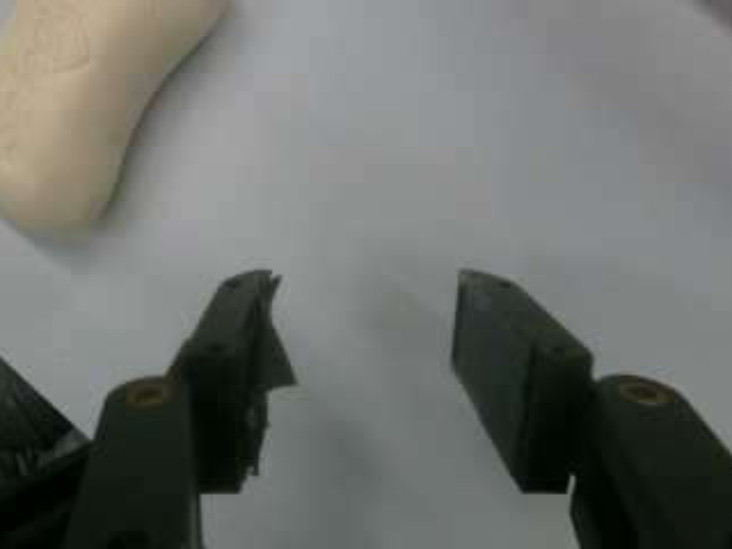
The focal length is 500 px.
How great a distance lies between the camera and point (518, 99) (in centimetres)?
13.7

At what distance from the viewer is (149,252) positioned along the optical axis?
141 mm

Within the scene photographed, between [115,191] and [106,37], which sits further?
[115,191]

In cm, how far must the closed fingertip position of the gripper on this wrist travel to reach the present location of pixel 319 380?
3.7

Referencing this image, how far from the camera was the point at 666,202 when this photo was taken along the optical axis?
136mm

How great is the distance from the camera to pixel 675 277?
0.445 feet

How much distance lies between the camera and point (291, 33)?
0.140 meters

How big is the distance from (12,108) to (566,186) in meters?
0.144

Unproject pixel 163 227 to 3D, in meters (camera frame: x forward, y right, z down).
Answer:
(0.141, -0.060, -0.014)

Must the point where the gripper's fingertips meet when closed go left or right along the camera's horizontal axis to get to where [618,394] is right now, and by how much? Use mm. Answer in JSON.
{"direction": "right", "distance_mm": 37}

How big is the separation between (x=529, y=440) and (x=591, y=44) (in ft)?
0.362

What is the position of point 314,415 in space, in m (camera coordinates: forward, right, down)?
(0.139, -0.015, 0.040)

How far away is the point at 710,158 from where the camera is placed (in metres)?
0.135

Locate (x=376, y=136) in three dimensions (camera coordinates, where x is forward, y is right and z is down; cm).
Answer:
(13.9, 0.2, -3.8)

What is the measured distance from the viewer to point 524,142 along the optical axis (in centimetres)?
13.7

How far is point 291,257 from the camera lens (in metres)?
0.140

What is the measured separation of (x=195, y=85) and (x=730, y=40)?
14.2 centimetres

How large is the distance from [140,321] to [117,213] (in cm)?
3.3

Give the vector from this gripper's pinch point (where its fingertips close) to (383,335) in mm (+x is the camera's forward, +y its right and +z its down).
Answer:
(26, 7, 10)

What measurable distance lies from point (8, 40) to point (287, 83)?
0.236 ft

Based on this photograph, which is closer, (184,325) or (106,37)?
(106,37)

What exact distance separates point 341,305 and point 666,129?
96mm

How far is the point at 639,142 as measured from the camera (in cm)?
13.6

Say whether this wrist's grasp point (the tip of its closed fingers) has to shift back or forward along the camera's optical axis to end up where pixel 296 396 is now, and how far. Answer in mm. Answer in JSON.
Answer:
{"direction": "forward", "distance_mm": 27}
